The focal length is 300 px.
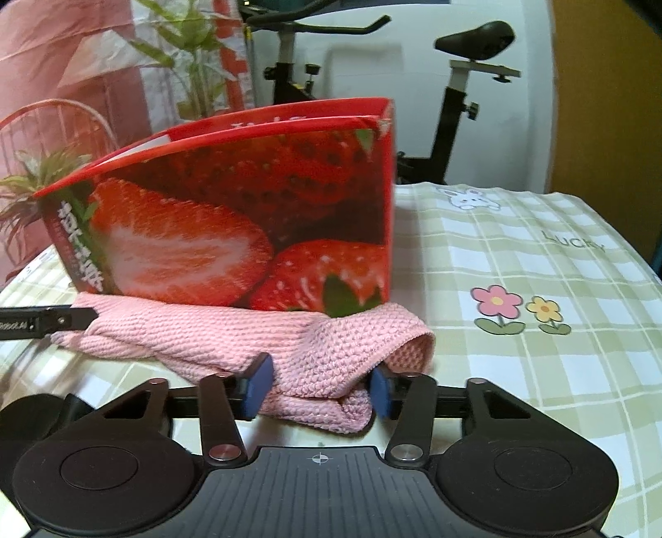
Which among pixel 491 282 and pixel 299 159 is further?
pixel 491 282

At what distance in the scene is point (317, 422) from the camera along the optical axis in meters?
0.12

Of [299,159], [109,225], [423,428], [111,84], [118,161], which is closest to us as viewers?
[423,428]

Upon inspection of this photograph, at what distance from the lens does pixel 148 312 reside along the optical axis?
193 millimetres

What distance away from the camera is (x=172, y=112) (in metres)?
0.67

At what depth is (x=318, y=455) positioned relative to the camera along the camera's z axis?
0.06 meters

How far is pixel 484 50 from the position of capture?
20.44 inches

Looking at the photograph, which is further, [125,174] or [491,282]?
[491,282]

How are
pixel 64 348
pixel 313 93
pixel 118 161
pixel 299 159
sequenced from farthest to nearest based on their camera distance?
pixel 313 93 > pixel 64 348 > pixel 118 161 > pixel 299 159

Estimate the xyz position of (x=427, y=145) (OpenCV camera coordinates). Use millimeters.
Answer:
(425, -559, 1045)

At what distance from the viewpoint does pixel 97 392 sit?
16.9cm

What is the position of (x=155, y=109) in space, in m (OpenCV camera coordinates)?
(-0.418, -0.469, 0.619)

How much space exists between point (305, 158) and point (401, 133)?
3.750 ft

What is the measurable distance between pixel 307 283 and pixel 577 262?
263 millimetres

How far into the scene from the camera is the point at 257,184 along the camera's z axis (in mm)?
138

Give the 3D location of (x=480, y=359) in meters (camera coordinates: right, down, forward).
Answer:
(0.096, 0.041, 0.161)

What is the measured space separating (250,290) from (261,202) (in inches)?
2.30

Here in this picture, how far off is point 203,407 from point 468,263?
235 millimetres

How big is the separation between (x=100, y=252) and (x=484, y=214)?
390mm

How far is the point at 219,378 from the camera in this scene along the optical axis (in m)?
0.09

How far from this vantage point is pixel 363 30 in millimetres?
823

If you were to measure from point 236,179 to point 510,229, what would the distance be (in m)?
0.28

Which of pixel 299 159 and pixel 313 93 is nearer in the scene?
pixel 299 159
